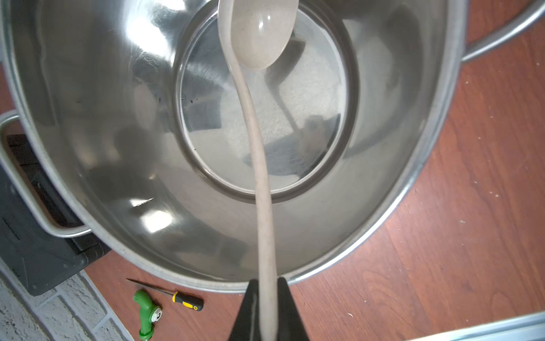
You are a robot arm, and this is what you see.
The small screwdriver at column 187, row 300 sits 0.360 m from the camera.
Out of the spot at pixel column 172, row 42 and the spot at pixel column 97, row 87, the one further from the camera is the spot at pixel column 172, row 42.
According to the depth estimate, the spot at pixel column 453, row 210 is 0.249 m from the camera.
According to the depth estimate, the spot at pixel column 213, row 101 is 0.263 m from the camera.
